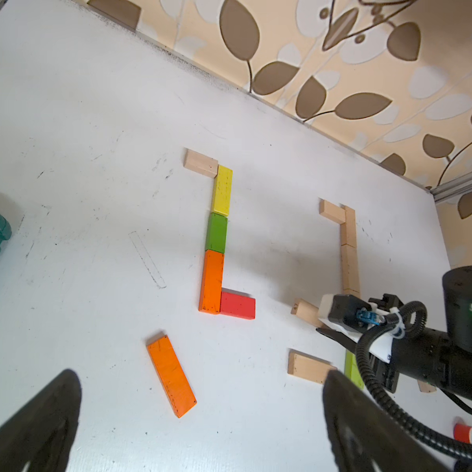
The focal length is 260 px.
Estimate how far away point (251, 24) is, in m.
0.500
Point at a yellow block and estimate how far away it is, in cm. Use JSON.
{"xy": [223, 181], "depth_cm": 46.7}
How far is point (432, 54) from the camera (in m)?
0.503
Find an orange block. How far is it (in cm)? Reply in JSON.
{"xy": [165, 361], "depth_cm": 34.1}
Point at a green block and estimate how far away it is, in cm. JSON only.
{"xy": [218, 222], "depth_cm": 43.6}
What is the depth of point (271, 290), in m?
0.445
